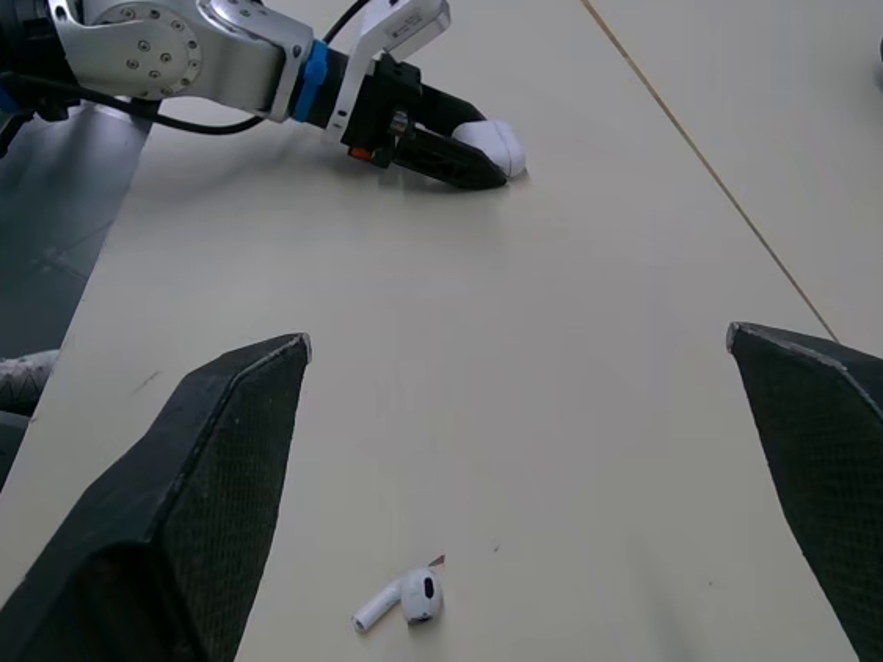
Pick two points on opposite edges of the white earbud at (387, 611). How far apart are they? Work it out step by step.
Physical span ≈ 3.2 cm
Edges: (355, 628), (439, 586)
Span in the image = √((439 − 355)² + (628 − 586)²) = 94 px
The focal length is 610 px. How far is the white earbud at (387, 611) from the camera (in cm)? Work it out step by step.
Distance from the camera = focal length × physical span / span in the image = 610 × 3.2 / 94 = 20.8 cm
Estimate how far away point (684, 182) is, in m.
0.425
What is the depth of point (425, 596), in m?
0.218
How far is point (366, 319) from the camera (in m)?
0.317
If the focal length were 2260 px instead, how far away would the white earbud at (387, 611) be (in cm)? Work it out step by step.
Distance from the camera = focal length × physical span / span in the image = 2260 × 3.2 / 94 = 76.9 cm
